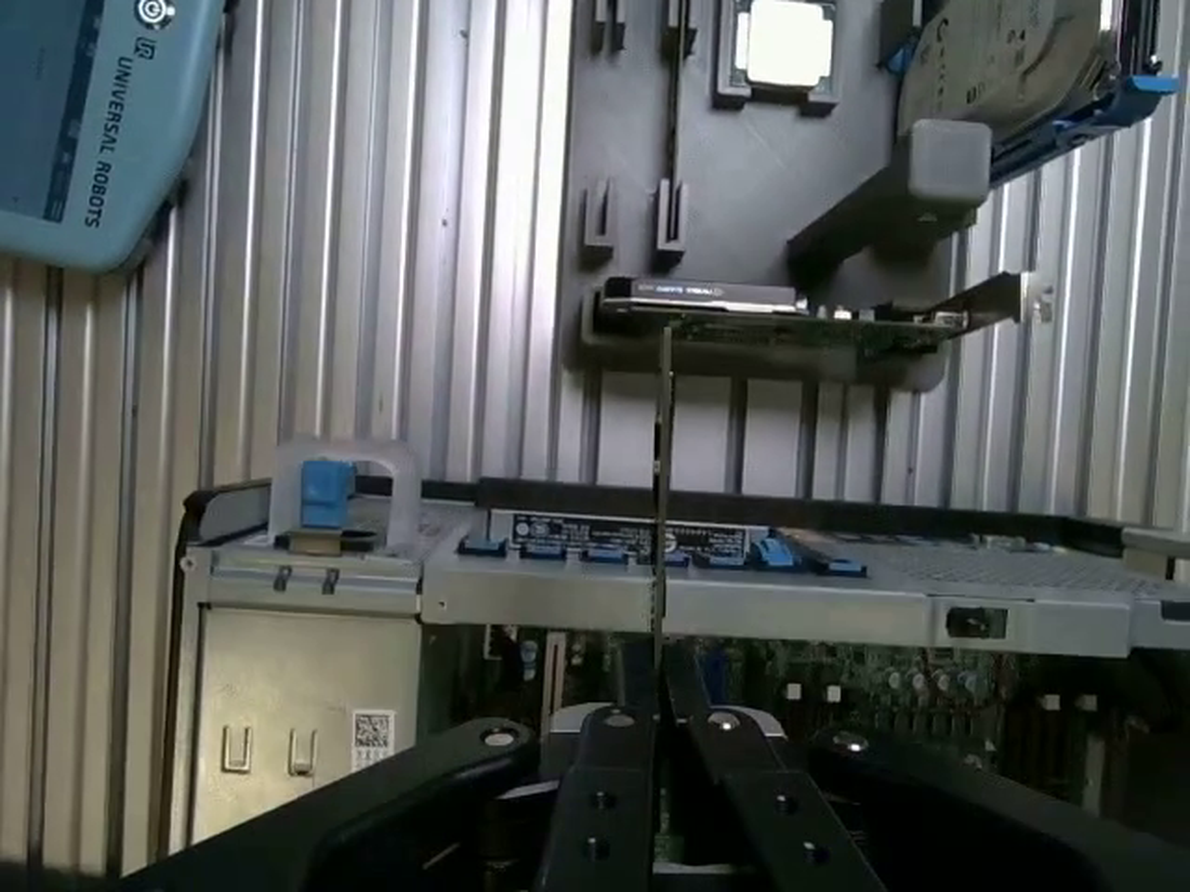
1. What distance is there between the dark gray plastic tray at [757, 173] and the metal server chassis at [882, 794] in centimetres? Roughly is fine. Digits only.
35
